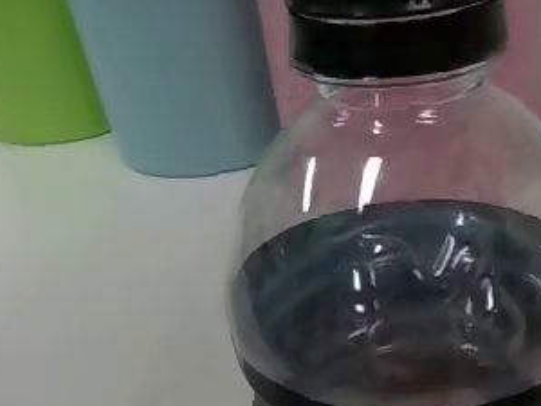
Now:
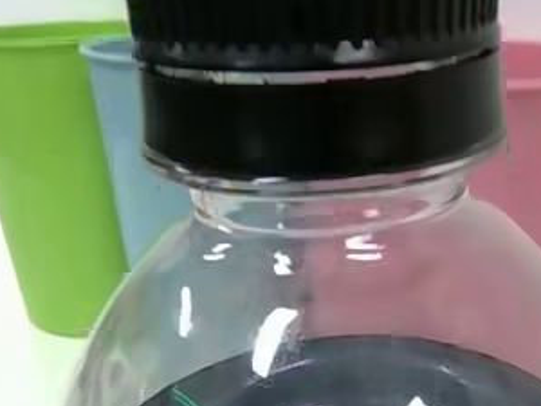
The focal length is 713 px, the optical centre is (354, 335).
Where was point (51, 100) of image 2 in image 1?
out of view
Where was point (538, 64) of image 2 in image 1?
out of view
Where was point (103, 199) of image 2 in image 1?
out of view
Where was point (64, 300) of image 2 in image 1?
[20, 105]
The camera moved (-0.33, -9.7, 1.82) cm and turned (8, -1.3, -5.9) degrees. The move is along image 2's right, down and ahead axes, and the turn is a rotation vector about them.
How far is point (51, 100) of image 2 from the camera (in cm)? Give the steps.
In image 1: out of view, so can't triangulate
Depth ≈ 46.9 cm
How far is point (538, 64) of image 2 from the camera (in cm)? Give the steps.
In image 1: out of view, so can't triangulate
Depth ≈ 39.3 cm
